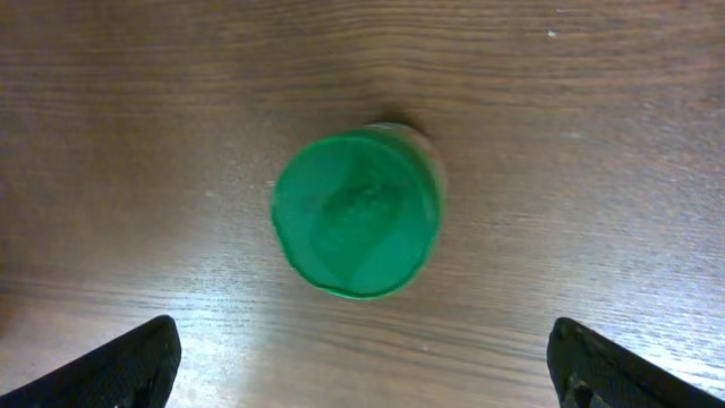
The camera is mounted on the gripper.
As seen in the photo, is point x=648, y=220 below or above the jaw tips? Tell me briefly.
Point x=648, y=220 appears above the jaw tips in the photo.
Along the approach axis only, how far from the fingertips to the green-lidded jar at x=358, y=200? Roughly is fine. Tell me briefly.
To be level with the green-lidded jar at x=358, y=200, the gripper must still advance 5 centimetres.
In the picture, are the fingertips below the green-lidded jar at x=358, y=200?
Yes.
